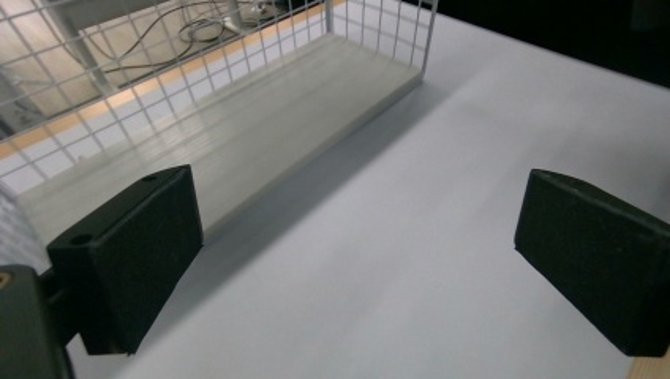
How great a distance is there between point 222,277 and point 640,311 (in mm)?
240

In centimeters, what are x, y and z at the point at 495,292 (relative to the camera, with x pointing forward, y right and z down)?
(24.1, 11.3, 7.3)

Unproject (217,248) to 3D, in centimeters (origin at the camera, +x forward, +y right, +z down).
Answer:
(26.8, -9.2, 4.6)

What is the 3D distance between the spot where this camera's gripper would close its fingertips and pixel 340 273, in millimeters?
153

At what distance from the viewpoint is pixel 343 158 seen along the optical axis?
0.329 m

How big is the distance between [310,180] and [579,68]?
371mm

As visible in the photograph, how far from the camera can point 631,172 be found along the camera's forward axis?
1.022 ft

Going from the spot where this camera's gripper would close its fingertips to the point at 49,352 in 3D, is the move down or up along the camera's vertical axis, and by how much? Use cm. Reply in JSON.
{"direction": "down", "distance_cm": 1.9}

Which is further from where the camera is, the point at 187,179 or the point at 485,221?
the point at 485,221

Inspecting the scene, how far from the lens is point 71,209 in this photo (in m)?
0.278

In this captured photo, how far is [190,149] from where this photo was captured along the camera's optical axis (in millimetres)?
321

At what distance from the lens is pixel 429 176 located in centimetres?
31.3

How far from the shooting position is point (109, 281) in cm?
6.1

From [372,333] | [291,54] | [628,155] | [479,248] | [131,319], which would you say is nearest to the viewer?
[131,319]

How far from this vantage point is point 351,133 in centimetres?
35.1

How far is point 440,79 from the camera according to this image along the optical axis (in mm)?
410

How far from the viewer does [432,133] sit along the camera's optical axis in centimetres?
34.9

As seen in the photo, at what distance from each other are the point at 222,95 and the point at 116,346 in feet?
1.146

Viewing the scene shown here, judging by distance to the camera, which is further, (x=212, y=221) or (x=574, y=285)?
(x=212, y=221)

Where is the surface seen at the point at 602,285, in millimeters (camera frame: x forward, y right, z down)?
(72, 57, 20)

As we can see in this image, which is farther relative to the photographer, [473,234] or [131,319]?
[473,234]

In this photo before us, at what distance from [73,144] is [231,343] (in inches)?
10.74

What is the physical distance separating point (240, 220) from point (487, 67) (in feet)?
1.155

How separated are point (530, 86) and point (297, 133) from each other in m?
0.281

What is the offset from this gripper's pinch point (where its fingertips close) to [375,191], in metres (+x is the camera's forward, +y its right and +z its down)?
(0.191, 0.025, 0.000)

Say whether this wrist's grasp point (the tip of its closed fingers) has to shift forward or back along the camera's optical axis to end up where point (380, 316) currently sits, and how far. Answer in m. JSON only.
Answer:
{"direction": "forward", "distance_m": 0.121}

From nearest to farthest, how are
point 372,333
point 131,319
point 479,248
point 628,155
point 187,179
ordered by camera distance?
1. point 131,319
2. point 187,179
3. point 372,333
4. point 479,248
5. point 628,155
